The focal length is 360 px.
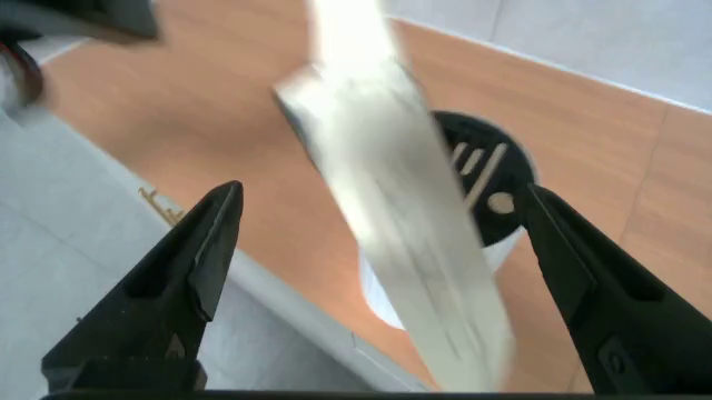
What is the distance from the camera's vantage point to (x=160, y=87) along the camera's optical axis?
31.32 inches

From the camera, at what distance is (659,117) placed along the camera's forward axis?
1.946ft

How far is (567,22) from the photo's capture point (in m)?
0.596

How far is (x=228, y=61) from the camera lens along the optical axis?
2.749 feet

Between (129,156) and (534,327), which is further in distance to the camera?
(129,156)

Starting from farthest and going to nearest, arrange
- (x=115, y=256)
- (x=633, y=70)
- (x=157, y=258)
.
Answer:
(x=115, y=256)
(x=633, y=70)
(x=157, y=258)

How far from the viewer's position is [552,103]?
2.131 feet

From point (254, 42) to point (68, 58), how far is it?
416 millimetres

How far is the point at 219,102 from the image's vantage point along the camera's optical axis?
739 millimetres

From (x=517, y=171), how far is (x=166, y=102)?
0.720m

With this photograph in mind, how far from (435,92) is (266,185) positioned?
0.372m

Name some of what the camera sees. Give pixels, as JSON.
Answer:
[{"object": "blade", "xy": [396, 232]}]

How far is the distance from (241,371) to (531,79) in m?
1.189

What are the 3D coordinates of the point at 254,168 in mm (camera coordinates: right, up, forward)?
(-168, 56, 617)

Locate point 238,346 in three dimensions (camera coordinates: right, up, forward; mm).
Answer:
(-397, -504, 1259)

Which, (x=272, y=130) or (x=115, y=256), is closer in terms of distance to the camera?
(x=272, y=130)

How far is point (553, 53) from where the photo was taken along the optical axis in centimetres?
64.3

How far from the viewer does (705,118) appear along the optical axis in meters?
0.573
